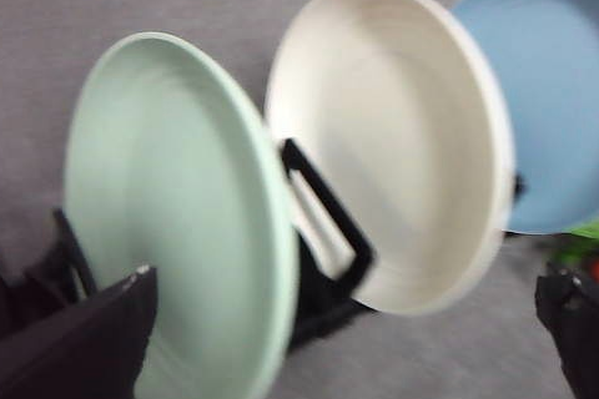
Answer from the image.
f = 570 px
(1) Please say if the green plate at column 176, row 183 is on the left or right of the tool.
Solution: Left
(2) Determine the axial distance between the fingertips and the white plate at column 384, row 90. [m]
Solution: 0.246m
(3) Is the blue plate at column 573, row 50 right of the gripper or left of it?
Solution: Right
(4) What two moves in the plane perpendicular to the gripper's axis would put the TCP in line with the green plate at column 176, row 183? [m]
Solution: Left 0.096m and down 0.045m
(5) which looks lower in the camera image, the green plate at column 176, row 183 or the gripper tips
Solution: The gripper tips
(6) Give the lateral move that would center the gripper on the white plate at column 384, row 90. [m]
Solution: Right 0.022m
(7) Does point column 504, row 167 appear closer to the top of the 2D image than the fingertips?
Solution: Yes
